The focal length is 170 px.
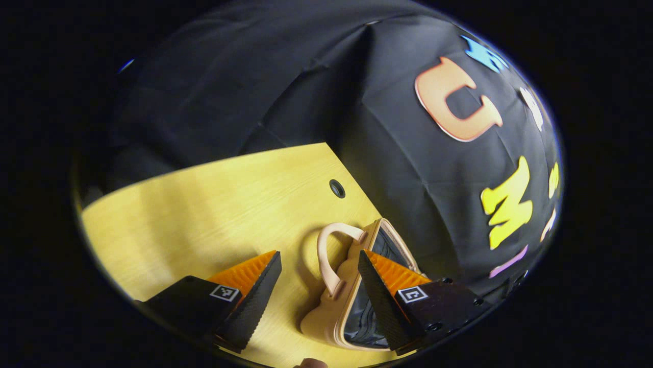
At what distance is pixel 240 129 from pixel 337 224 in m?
0.462

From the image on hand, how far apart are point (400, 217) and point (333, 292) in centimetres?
41.6

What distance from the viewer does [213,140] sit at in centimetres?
42.1

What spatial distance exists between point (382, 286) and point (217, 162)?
0.208 meters

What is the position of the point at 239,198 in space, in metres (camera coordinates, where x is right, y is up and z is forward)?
(-0.095, -0.015, 0.160)

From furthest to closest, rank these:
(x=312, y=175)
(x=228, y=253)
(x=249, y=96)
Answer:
(x=249, y=96) > (x=312, y=175) > (x=228, y=253)

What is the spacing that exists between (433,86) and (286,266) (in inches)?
22.54

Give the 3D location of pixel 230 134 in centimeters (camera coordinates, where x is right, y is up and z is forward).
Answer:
(-31.2, 19.2, 43.8)

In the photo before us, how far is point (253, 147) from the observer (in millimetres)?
560

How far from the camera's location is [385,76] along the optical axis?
33.8cm

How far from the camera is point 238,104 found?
0.363 meters

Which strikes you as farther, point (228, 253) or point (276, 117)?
point (276, 117)

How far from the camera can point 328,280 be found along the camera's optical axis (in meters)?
0.144

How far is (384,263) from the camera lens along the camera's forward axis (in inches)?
4.23

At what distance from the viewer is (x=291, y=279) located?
14.9cm

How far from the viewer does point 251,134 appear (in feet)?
1.626

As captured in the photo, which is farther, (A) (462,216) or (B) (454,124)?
(A) (462,216)
